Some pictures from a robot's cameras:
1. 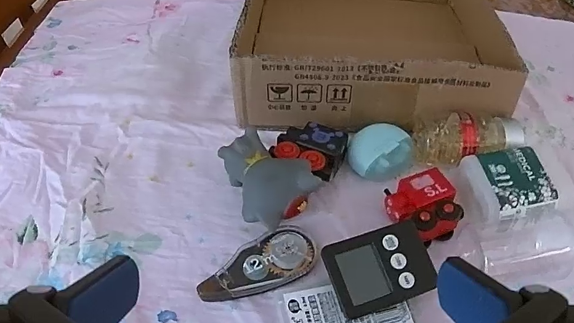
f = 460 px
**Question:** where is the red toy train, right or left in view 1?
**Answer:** Right

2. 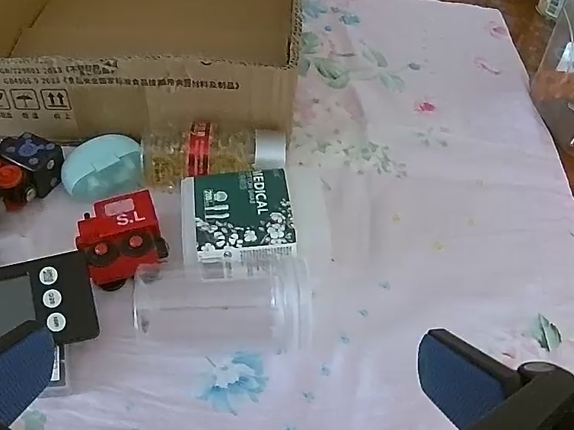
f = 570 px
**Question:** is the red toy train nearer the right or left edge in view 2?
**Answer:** Left

